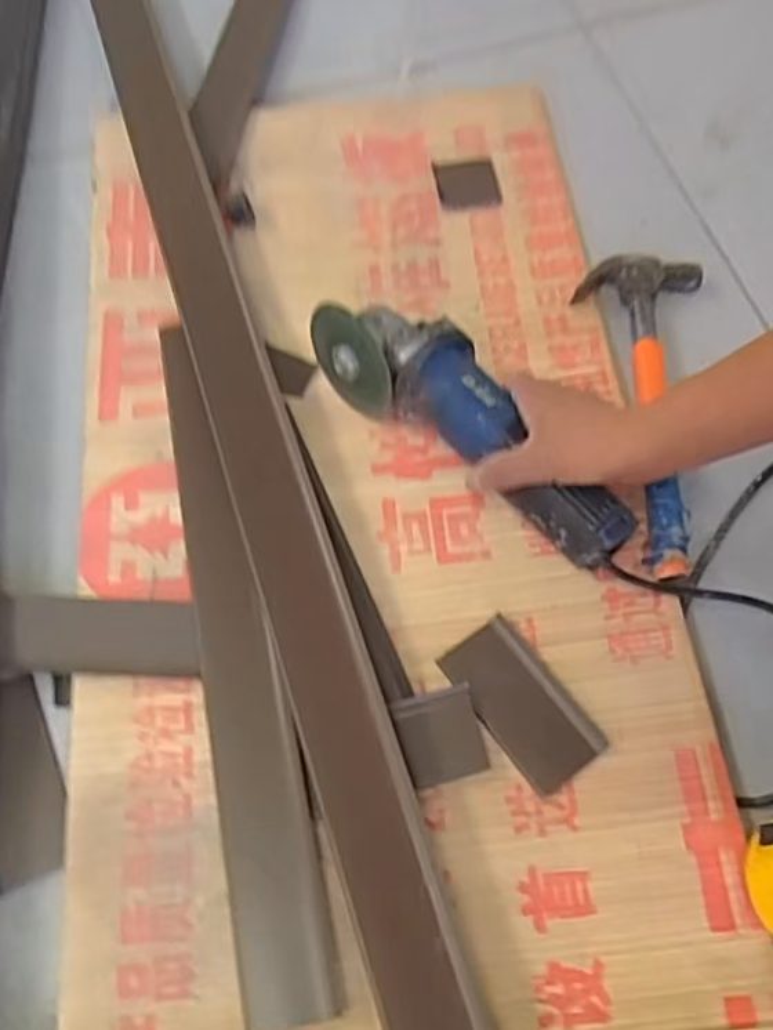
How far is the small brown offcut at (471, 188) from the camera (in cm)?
77.7
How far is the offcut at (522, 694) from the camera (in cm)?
57.1
